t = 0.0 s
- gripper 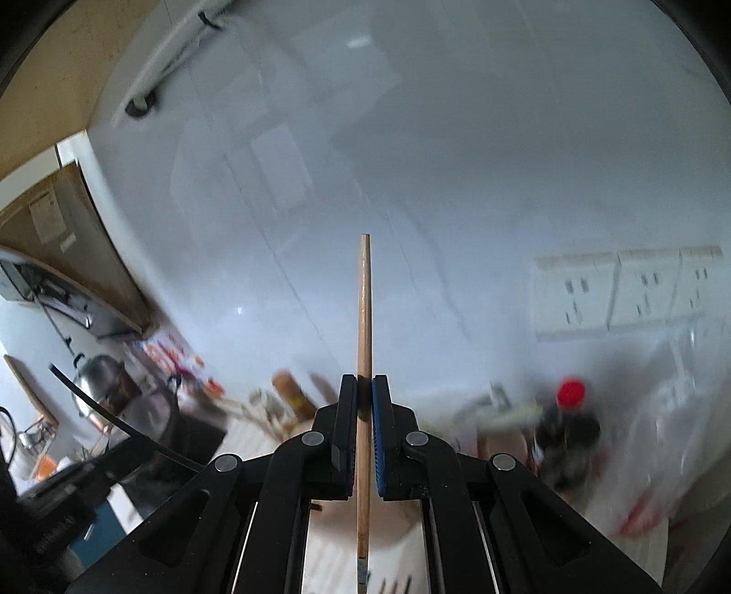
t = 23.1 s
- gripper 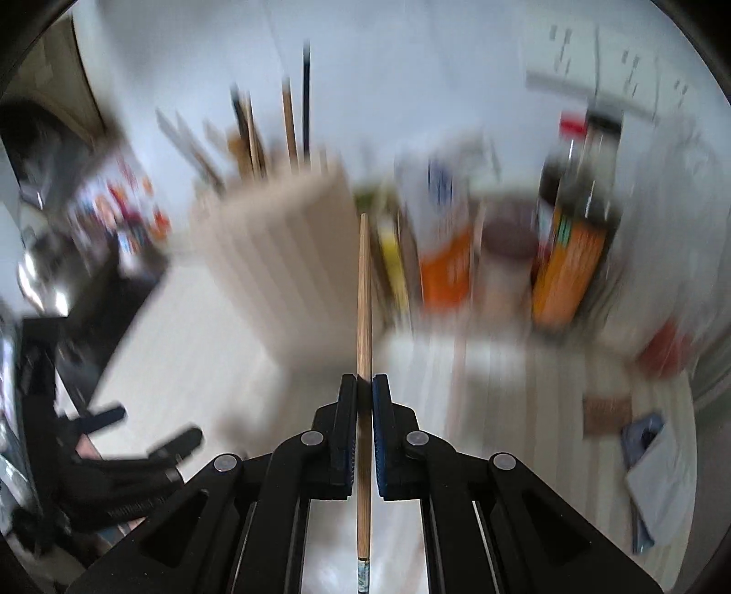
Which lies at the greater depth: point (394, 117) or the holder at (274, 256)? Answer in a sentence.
Point (394, 117) is more distant.
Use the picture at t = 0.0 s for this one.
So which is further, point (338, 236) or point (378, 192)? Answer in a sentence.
I'd go with point (338, 236).
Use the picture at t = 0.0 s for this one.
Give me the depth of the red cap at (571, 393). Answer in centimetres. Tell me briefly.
Maybe 22.0 cm.
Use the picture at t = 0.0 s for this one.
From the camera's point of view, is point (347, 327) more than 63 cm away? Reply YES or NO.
NO
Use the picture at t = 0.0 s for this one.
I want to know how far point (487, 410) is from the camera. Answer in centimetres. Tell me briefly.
Somewhere near 32.2 cm.
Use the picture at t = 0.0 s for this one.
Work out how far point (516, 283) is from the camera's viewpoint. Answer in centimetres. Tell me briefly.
23.0 cm from the camera.
